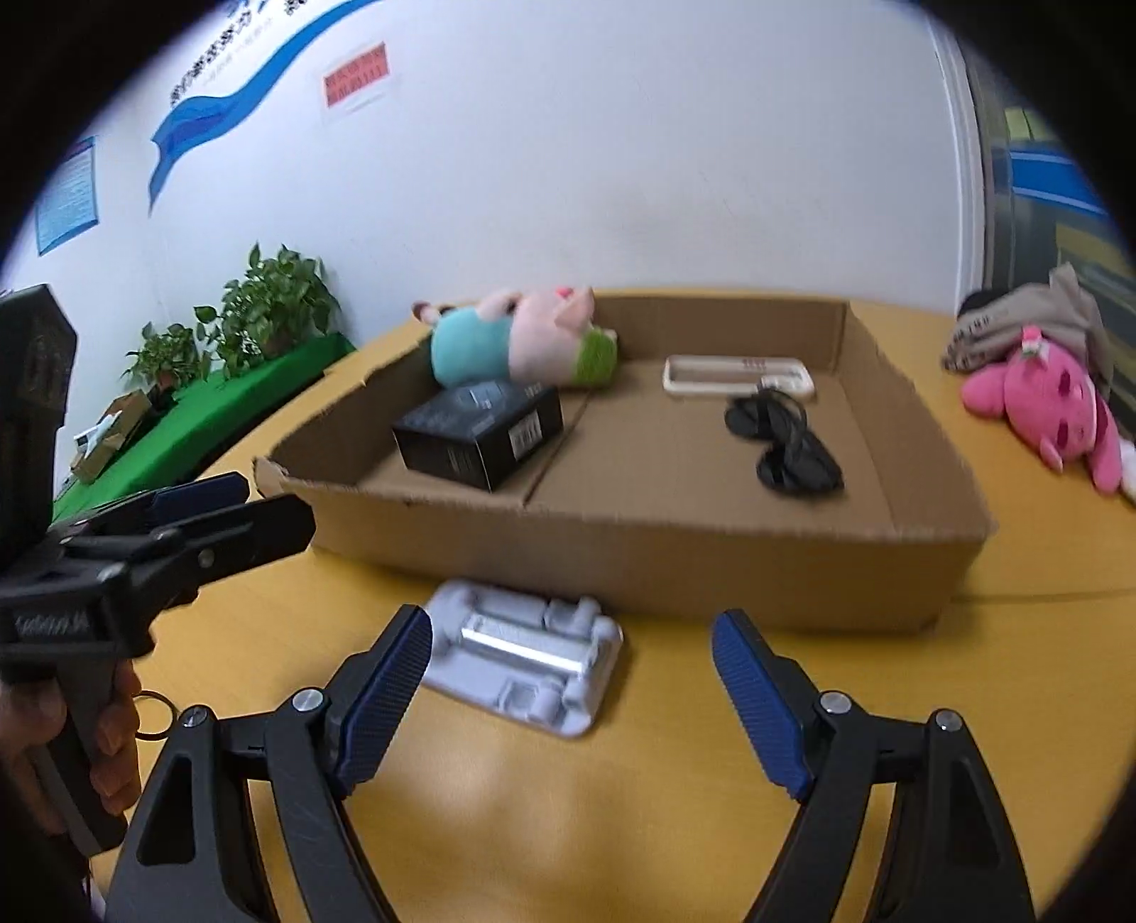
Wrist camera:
Operator: Which is it in the photo: is the black box at (471, 434) to the left or to the right of the brown cardboard box at (716, 543)?
(A) right
(B) left
Robot: (B)
Operator: In comparison to the brown cardboard box at (716, 543), how is the plush pig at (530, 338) placed relative to the camera: farther or closer?
(A) farther
(B) closer
Robot: (A)
Operator: Taking the brown cardboard box at (716, 543) as the fixed target, in which direction, right or left, must the plush pig travel within the frame?
(A) right
(B) left
Robot: (A)
